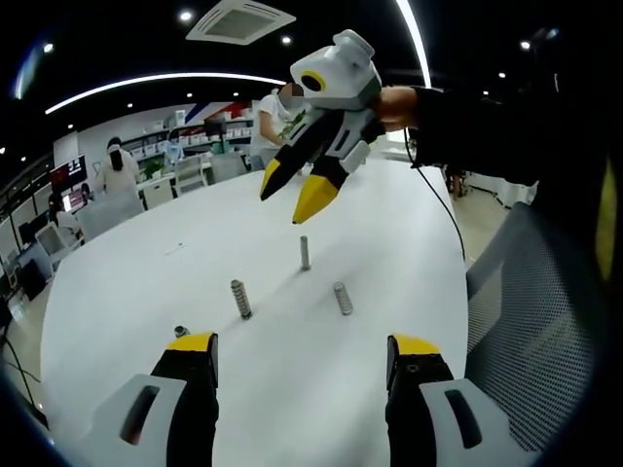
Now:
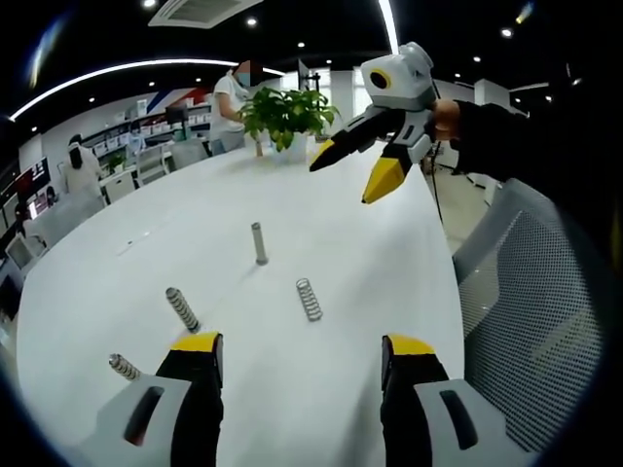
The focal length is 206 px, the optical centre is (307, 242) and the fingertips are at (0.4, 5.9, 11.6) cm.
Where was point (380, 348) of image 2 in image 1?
[386, 348]
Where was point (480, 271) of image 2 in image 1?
[488, 287]
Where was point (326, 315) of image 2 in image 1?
[358, 314]
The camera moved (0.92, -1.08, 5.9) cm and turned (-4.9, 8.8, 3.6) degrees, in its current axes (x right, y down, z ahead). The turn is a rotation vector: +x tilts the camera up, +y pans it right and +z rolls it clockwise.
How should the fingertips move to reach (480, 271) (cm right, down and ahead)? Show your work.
In image 1: (488, 287)
Lens distortion: too large to triangulate
Estimated depth ≈ 21.7 cm
Right of the camera ≈ 25.1 cm
Down from the camera ≈ 4.3 cm
From the fingertips = (right, down, depth) − fingertips = (25.1, 4.3, 21.7) − (0.4, 5.9, 11.6) = (24.7, -1.6, 10.1) cm
If I closed now, would that point be between the fingertips? no
